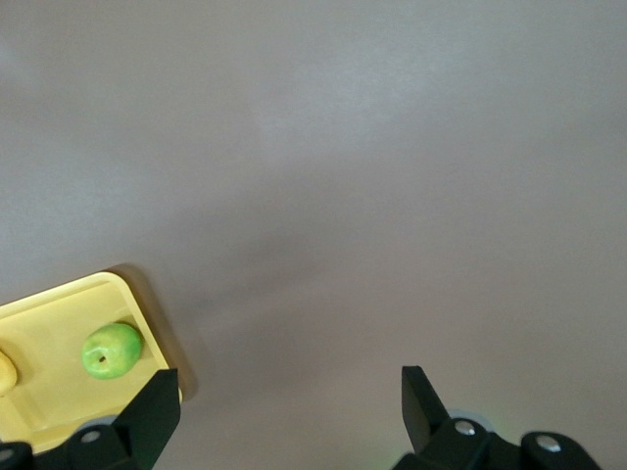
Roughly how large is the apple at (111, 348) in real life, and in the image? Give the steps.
Actual size ~ 8.2 cm
Edges: (111, 323), (111, 378)
Apparent size = 378 - 323 = 55 px
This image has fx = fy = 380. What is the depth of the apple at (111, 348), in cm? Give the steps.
Distance from the camera = focal length * actual size / apparent size = 380 * 8.2 / 55 = 56.7 cm
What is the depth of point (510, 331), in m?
0.619
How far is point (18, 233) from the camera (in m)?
0.588
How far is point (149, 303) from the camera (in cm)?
61.5
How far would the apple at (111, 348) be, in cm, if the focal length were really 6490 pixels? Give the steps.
Distance from the camera = focal length * actual size / apparent size = 6490 * 8.2 / 55 = 967.6 cm
